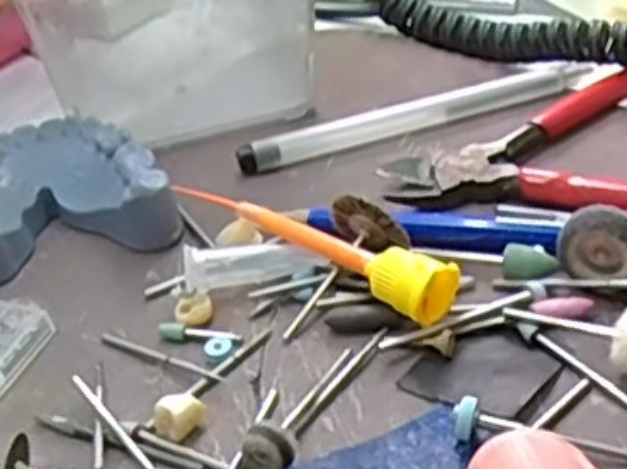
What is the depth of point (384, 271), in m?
0.259
